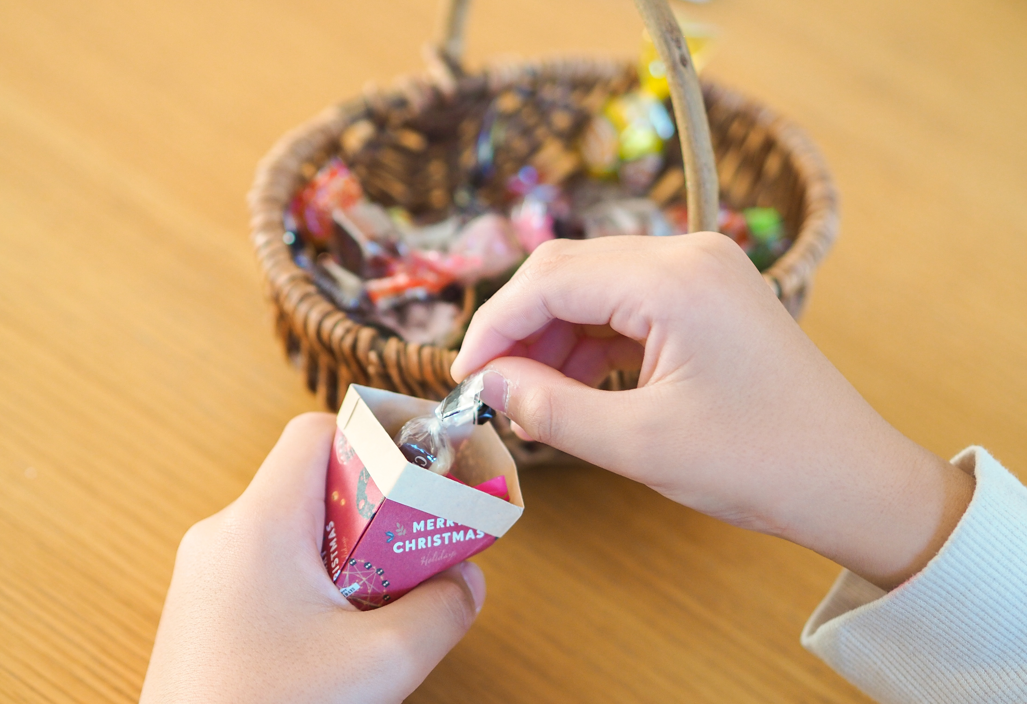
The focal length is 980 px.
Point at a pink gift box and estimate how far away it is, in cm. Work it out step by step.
Position in the image: (406, 501)
Opposite edges: (332, 579), (482, 425)
Apparent size = √((482 − 332)² + (579 − 425)²) = 215 px
True size ≈ 5.9 cm
Depth = focal length × true size ÷ apparent size = 980 × 5.9 ÷ 215 = 26.9 cm
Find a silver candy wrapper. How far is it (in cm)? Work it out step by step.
Position in the image: (445, 427)
Opposite edges: (411, 462), (484, 383)
Apparent size = √((484 − 411)² + (462 − 383)²) = 108 px
True size ≈ 3.0 cm
Depth = focal length × true size ÷ apparent size = 980 × 3.0 ÷ 108 = 27.2 cm
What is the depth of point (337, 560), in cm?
27.4
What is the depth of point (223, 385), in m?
0.369
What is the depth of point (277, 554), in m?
0.273
